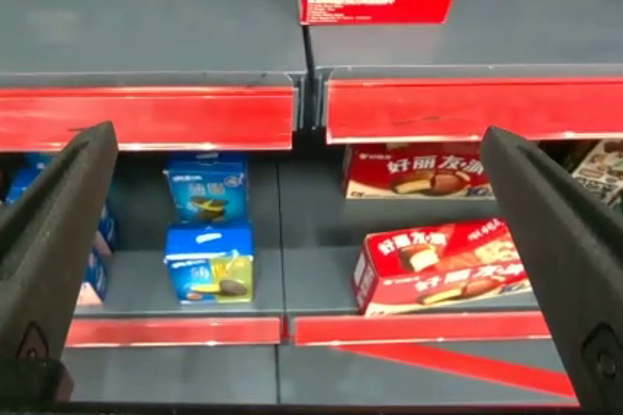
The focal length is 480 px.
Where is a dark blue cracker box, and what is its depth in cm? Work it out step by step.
Pixel: (209, 248)
Edge pixels: (164, 262), (251, 262)
Size in pixels = 251 - 164 = 87 px
Physical size ≈ 10.2 cm
Depth = focal length × physical size / size in pixels = 480 × 10.2 / 87 = 56.3 cm
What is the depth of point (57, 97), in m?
0.289
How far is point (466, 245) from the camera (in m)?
0.580
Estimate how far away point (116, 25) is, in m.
0.323
